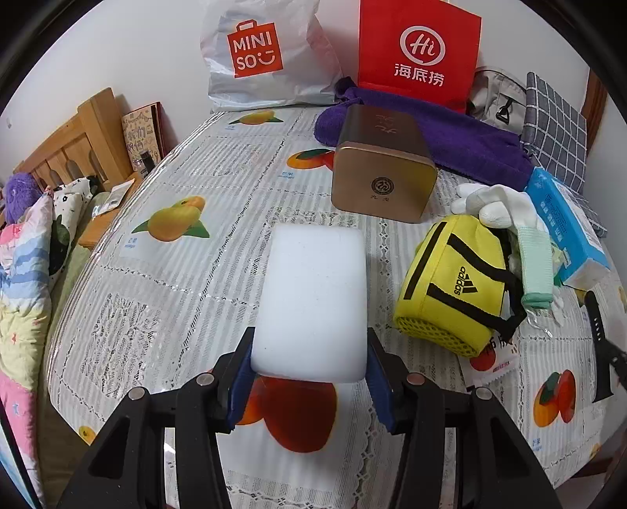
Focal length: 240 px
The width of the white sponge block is five centimetres.
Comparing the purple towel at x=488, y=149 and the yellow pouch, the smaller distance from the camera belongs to the yellow pouch.
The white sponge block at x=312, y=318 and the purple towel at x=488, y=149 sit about forty-five centimetres from each other.
